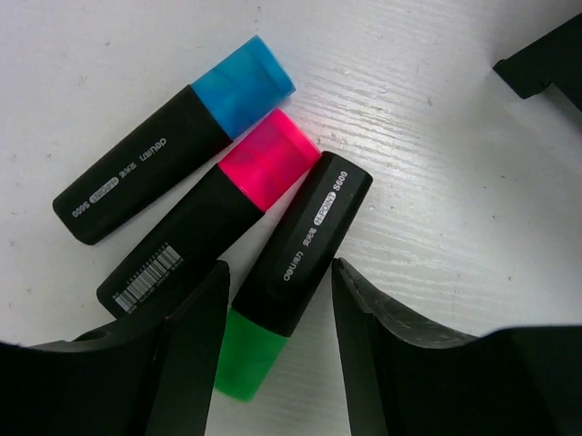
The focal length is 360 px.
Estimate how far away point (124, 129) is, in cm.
14.8
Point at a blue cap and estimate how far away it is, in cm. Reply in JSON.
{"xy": [241, 90], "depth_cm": 13.2}
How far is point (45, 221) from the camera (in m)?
0.15
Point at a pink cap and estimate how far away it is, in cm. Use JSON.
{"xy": [275, 153], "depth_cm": 13.6}
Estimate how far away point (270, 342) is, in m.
0.14
